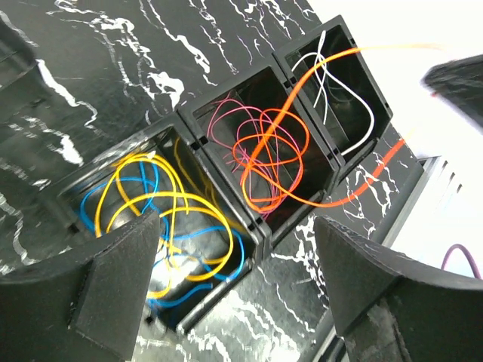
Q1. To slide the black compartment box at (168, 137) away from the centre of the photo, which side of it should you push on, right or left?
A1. right

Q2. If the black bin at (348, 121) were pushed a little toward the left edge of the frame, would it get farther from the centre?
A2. no

